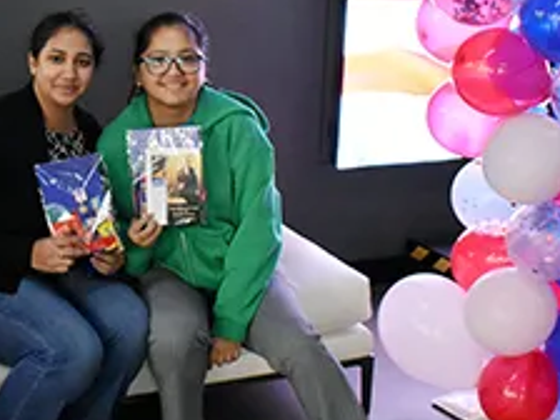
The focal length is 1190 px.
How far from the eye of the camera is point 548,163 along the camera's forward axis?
111 inches

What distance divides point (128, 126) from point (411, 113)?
1537 millimetres

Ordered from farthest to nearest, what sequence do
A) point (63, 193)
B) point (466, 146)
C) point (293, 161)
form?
point (293, 161) → point (466, 146) → point (63, 193)

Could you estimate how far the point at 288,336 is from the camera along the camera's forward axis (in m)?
2.85

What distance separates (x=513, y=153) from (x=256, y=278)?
0.66 m

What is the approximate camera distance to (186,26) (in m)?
2.77

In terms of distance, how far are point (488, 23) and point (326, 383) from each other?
929 millimetres

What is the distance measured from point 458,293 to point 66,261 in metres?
1.03

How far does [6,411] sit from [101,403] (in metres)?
0.23

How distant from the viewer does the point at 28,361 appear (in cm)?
264

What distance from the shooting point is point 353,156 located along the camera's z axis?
4066mm

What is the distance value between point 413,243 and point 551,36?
1.56 m

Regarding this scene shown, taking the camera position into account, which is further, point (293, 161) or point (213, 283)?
point (293, 161)

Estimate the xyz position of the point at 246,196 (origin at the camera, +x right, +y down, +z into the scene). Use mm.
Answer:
(-82, -33, 2875)

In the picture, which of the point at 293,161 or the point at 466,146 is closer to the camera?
the point at 466,146

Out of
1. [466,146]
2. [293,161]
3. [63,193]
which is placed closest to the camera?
[63,193]

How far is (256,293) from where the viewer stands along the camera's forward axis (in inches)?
112

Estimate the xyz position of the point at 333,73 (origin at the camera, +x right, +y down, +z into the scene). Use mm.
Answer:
(174, -449, 3955)

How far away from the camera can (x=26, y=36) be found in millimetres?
3497

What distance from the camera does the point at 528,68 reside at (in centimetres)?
285

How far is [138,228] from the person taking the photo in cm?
278

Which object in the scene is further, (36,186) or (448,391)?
(448,391)

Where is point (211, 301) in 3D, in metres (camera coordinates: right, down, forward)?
(-0.17, 0.22, 2.94)
